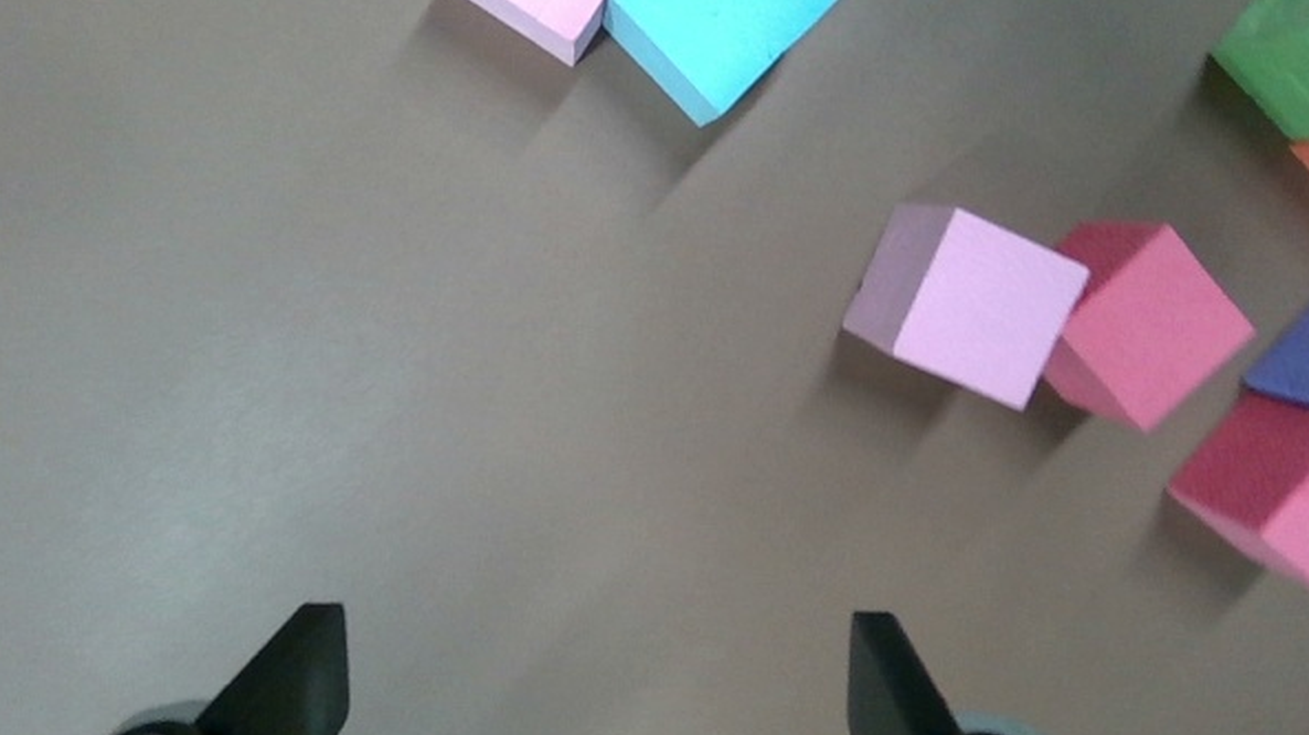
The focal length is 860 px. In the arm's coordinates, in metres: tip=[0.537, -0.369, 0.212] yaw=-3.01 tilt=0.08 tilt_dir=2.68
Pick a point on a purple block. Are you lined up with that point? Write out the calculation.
Purple block: pixel (963, 299)
Where the gripper would land: (599, 407)
Error right in the picture ≈ 0.139 m
Error up in the picture ≈ 0.050 m
Picture right, in the arm's axes = (cos(yaw), sin(yaw)) = (cos(-3.01), sin(-3.01)) = (-0.991, -0.131)
Picture up, in the arm's axes = (-sin(yaw), cos(yaw)) = (0.131, -0.991)
Move = error right · picture right + error up · picture up = 0.139 · (-0.991, -0.131) + 0.050 · (0.131, -0.991) = (-0.131, -0.068) m
Target = tip + move = (0.537, -0.369) + (-0.131, -0.068) = (0.406, -0.437) m
Length of the move = √((-0.131)² + (-0.068)²) = 0.148 m
Lined up (within 0.02 m)? 0.148 ≥ 0.02, so no
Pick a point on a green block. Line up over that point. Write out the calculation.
Green block: pixel (1288, 51)
Where the gripper would land: (599, 407)
Error right in the picture ≈ 0.280 m
Error up in the picture ≈ 0.144 m
Picture right, in the arm's axes = (cos(yaw), sin(yaw)) = (cos(-3.01), sin(-3.01)) = (-0.991, -0.131)
Picture up, in the arm's axes = (-sin(yaw), cos(yaw)) = (0.131, -0.991)
Move = error right · picture right + error up · picture up = 0.280 · (-0.991, -0.131) + 0.144 · (0.131, -0.991) = (-0.259, -0.179) m
Target = tip + move = (0.537, -0.369) + (-0.259, -0.179) = (0.278, -0.548) m
Length of the move = √((-0.259)² + (-0.179)²) = 0.315 m
Lined up before moving (within 0.02 m)? 0.315 ≥ 0.02, so no
